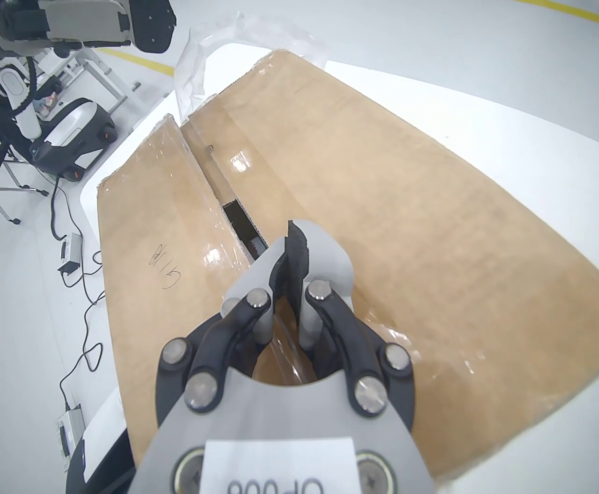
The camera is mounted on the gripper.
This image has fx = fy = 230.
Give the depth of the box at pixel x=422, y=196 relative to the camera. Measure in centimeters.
roughly 11.4 cm
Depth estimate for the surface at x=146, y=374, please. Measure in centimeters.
roughly 13.1 cm
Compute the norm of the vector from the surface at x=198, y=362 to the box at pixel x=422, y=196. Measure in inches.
roughly 4.8 in
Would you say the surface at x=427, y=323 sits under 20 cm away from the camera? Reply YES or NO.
YES
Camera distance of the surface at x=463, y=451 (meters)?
roughly 0.075 m
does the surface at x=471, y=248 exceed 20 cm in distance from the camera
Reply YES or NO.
NO
